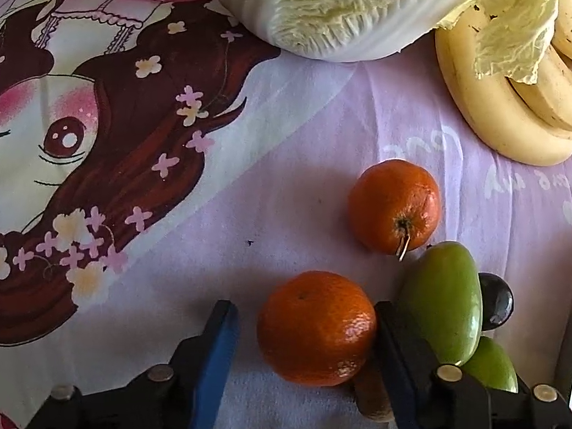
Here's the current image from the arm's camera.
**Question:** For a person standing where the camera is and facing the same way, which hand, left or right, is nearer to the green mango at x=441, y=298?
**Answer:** Right.

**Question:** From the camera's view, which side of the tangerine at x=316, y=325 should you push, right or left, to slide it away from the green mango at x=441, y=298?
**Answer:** Right.

